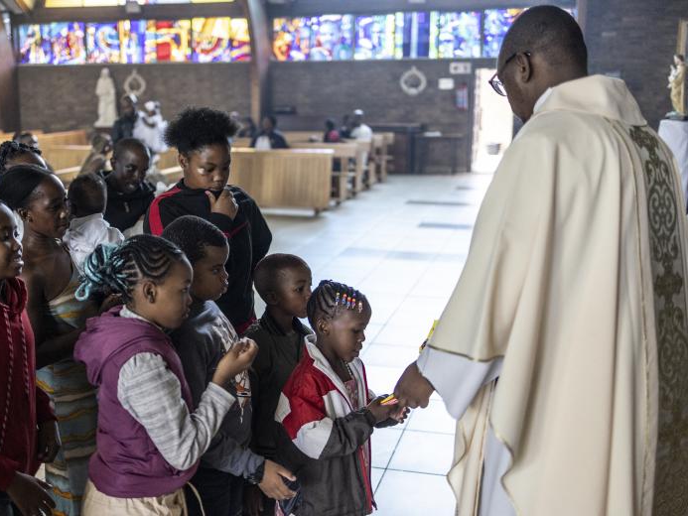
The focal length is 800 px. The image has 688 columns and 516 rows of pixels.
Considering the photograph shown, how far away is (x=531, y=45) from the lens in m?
1.91

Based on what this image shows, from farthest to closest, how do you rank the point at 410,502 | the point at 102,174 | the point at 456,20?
1. the point at 456,20
2. the point at 102,174
3. the point at 410,502

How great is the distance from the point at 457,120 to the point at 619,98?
15925mm

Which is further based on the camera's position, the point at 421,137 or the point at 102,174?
the point at 421,137

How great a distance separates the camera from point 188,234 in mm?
2133

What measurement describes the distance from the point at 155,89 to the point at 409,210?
9442mm

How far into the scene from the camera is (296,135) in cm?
1656

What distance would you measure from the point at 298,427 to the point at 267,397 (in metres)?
0.35

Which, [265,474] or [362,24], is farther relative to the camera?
[362,24]

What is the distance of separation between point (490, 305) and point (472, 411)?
34cm

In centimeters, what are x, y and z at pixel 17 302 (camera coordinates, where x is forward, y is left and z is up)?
(199, 82, -11)

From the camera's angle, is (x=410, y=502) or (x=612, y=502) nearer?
(x=612, y=502)

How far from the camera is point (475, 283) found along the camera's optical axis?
1.81 meters

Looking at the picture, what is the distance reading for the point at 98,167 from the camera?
20.1ft

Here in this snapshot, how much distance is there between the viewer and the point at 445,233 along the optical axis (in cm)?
984

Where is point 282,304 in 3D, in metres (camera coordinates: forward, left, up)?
(2.45, 0.19, -0.14)

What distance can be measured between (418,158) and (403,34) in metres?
2.72

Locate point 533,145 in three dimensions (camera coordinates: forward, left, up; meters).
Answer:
(1.77, -0.42, 0.25)

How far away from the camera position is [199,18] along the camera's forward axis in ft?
59.1

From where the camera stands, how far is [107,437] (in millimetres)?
1910

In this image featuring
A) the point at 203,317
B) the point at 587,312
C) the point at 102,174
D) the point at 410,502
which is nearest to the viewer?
the point at 587,312

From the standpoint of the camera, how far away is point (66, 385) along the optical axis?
240cm

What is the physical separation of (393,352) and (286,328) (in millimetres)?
2771
